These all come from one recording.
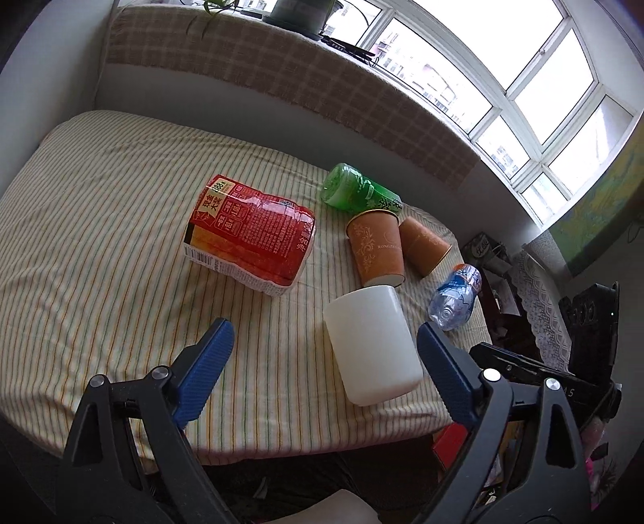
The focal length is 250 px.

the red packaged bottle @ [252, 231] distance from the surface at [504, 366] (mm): 213
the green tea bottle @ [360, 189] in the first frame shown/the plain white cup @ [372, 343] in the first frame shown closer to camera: plain white cup
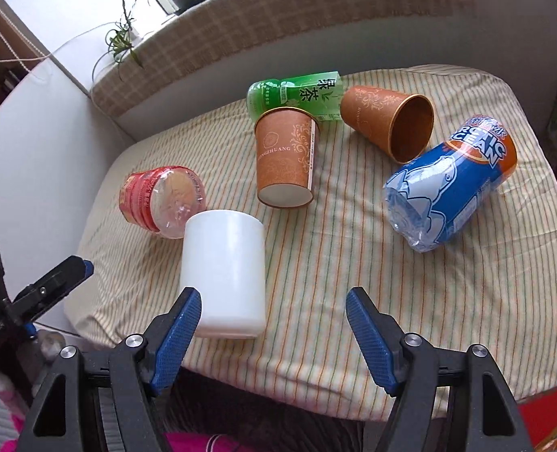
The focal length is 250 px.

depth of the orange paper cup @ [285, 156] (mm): 208
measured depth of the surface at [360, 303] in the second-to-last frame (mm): 197
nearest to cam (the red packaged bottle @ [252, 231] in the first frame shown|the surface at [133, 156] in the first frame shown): red packaged bottle @ [252, 231] in the first frame shown
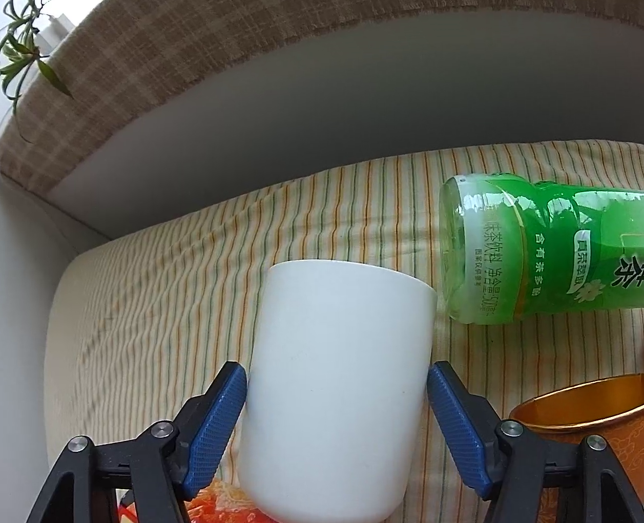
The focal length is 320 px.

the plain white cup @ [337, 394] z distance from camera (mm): 86
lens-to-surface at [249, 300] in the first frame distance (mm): 217
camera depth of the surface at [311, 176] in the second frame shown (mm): 213
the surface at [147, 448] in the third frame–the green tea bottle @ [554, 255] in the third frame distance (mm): 138
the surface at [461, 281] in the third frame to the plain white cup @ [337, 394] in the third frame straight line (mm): 58
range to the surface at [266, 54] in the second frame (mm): 389
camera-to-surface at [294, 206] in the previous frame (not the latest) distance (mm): 241
